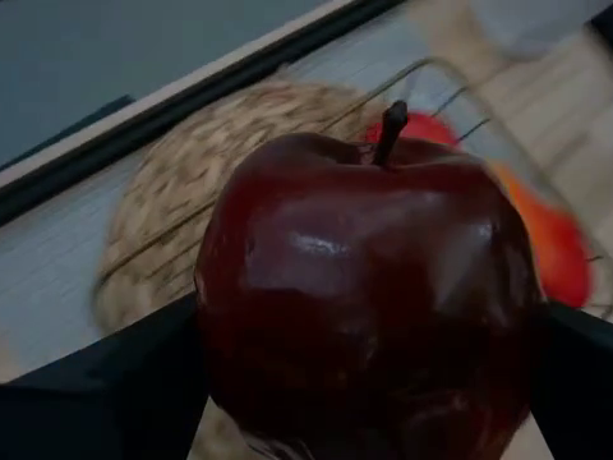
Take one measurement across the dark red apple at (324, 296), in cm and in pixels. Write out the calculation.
Physical span: about 7.0 cm
Opposite edges: (198, 296), (542, 296)
Apparent span = 542 - 198 = 344 px
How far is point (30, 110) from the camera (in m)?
1.122
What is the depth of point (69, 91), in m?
1.160
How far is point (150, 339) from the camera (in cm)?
7.3
